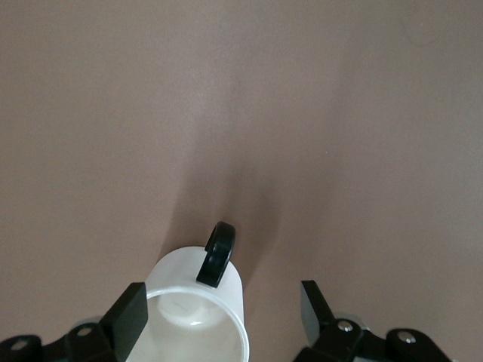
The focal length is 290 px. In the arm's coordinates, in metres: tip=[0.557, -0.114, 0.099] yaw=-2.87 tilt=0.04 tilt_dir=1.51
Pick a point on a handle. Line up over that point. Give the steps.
Handle: pixel (220, 244)
Spot straight below the gripper: (228, 256)
Error right in the image ~ -0.005 m
Error up in the image ~ 0.009 m
Image right, in the arm's axes = (cos(yaw), sin(yaw)) = (cos(-2.87), sin(-2.87)) = (-0.963, -0.268)
Image up, in the arm's axes = (-sin(yaw), cos(yaw)) = (0.268, -0.963)
Move = error right * image right + error up * image up = -0.005 * (-0.963, -0.268) + 0.009 * (0.268, -0.963) = (0.007, -0.007) m
Goal = tip + move = (0.557, -0.114) + (0.007, -0.007) = (0.564, -0.121) m
Length of the move = sqrt(0.007**2 + (-0.007)**2) = 0.010 m
Lined up before the move (within 0.02 m)? 0.010 < 0.02, so yes
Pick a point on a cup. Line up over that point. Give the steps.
Cup: pixel (193, 286)
Spot straight below the gripper: (228, 256)
Error right in the image ~ -0.024 m
Error up in the image ~ -0.019 m
Image right, in the arm's axes = (cos(yaw), sin(yaw)) = (cos(-2.87), sin(-2.87)) = (-0.963, -0.268)
Image up, in the arm's axes = (-sin(yaw), cos(yaw)) = (0.268, -0.963)
Move = error right * image right + error up * image up = -0.024 * (-0.963, -0.268) + (-0.019) * (0.268, -0.963) = (0.018, 0.025) m
Goal = tip + move = (0.557, -0.114) + (0.018, 0.025) = (0.575, -0.089) m
Length of the move = sqrt(0.018**2 + 0.025**2) = 0.031 m
Lined up before the move (within 0.02 m)? 0.031 >= 0.02, so no
